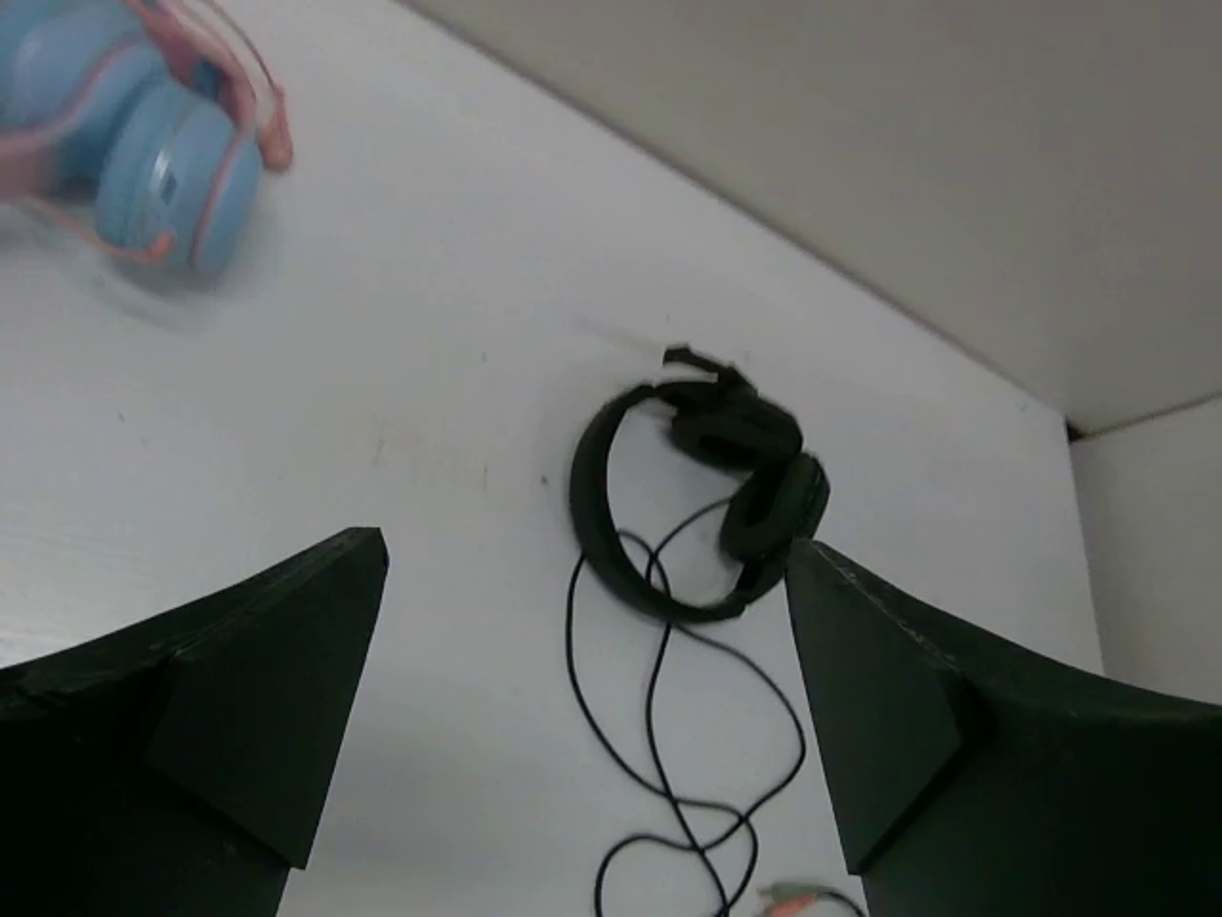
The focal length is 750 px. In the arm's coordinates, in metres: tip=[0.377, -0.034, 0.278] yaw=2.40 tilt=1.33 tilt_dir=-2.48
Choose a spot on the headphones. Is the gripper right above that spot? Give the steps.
Headphones: at (722, 425)
Spot straight below the gripper: (280, 679)
Offset right in the picture ≈ 0.233 m
Offset up in the picture ≈ 0.175 m
Picture right, in the arm's axes = (cos(yaw), sin(yaw)) = (cos(2.40), sin(2.40)) = (-0.737, 0.675)
Picture up, in the arm's axes = (-sin(yaw), cos(yaw)) = (-0.675, -0.737)
Move = offset right × picture right + offset up × picture up = 0.233 × (-0.737, 0.675) + 0.175 × (-0.675, -0.737) = (-0.290, 0.028) m
Target = tip + move = (0.377, -0.034) + (-0.290, 0.028) = (0.087, -0.006) m
Length of the move = √((-0.290)² + 0.028²) = 0.291 m
Lined up (within 0.02 m)? 0.291 ≥ 0.02, so no
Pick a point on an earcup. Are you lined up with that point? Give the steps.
Earcup: at (778, 507)
Spot straight below the gripper: (280, 679)
Offset right in the picture ≈ 0.274 m
Offset up in the picture ≈ 0.125 m
Picture right, in the arm's axes = (cos(yaw), sin(yaw)) = (cos(2.40), sin(2.40)) = (-0.737, 0.675)
Picture up, in the arm's axes = (-sin(yaw), cos(yaw)) = (-0.675, -0.737)
Move = offset right × picture right + offset up × picture up = 0.274 × (-0.737, 0.675) + 0.125 × (-0.675, -0.737) = (-0.286, 0.093) m
Target = tip + move = (0.377, -0.034) + (-0.286, 0.093) = (0.091, 0.059) m
Length of the move = √((-0.286)² + 0.093²) = 0.301 m
Lined up (within 0.02 m)? 0.301 ≥ 0.02, so no
